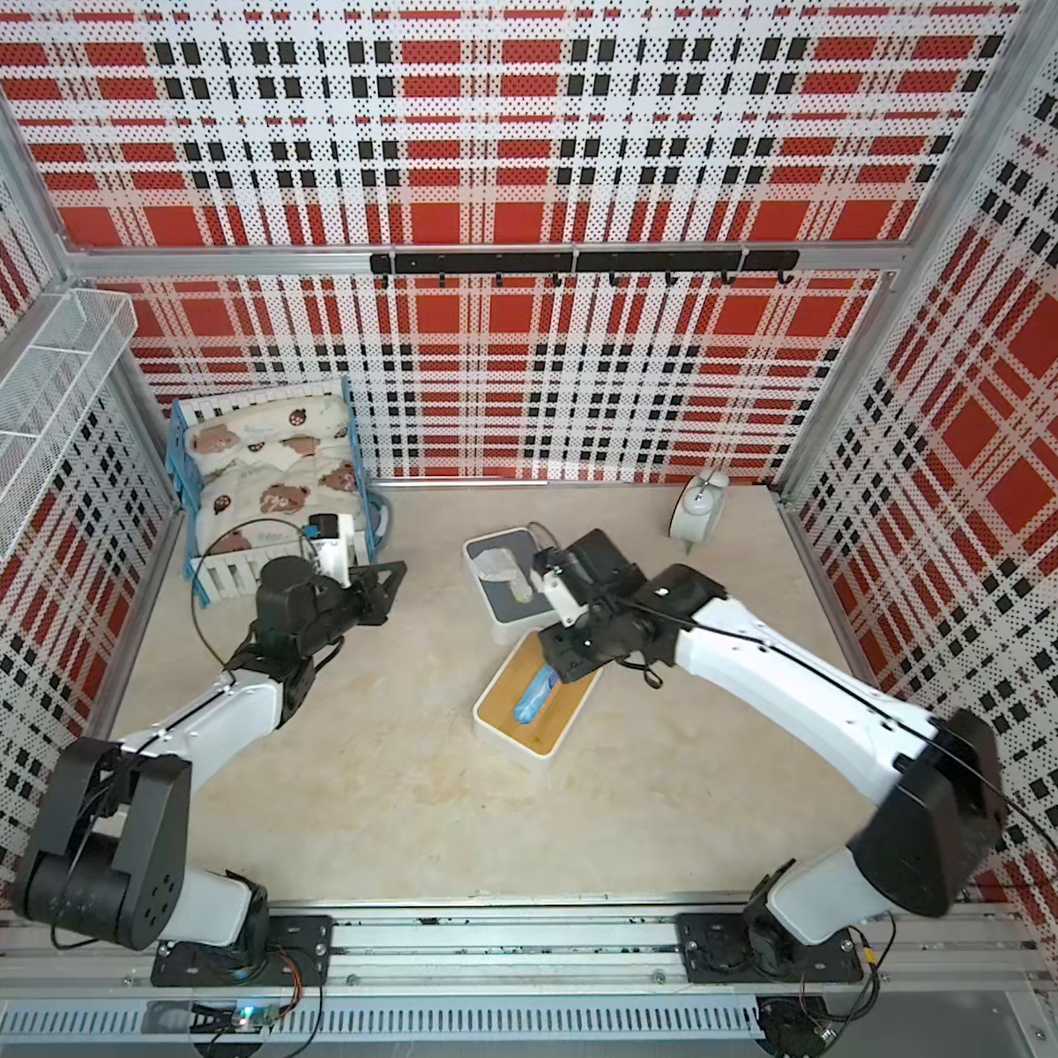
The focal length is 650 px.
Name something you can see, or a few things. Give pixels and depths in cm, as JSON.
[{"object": "white soap dispenser bottle", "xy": [699, 507], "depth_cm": 104.7}]
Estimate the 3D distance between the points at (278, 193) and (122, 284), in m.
0.284
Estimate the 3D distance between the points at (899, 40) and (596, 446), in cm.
67.5
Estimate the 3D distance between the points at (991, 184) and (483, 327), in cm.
67.4
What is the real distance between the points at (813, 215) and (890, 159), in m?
0.099
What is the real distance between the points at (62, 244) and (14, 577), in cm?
45.4
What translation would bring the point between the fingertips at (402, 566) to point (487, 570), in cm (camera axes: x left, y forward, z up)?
-12.0, 15.0, -1.1
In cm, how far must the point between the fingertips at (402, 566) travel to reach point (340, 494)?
29.7
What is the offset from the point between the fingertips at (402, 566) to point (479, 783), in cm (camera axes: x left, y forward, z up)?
-10.3, 2.9, -30.0
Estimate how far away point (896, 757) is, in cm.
43.6
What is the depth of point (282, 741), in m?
0.915
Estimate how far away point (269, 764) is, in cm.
89.8
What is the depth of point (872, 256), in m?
0.909
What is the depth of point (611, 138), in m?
0.813
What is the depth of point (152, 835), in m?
0.436
